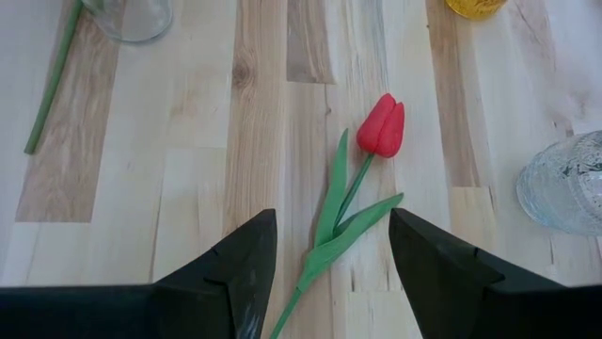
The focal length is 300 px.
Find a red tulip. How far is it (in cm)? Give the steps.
Pixel: (381, 130)
Edges: (369, 152), (402, 104)
Span in the image = sqrt((402 - 369)^2 + (152 - 104)^2) = 58 px
Actual span ≈ 4.2 cm
Distance from the camera = focal length * actual span / span in the image = 300 * 4.2 / 58 = 21.7 cm
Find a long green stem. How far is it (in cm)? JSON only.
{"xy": [297, 292], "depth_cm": 20.8}
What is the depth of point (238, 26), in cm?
25.7
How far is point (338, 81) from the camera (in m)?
0.257
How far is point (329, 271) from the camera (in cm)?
21.7
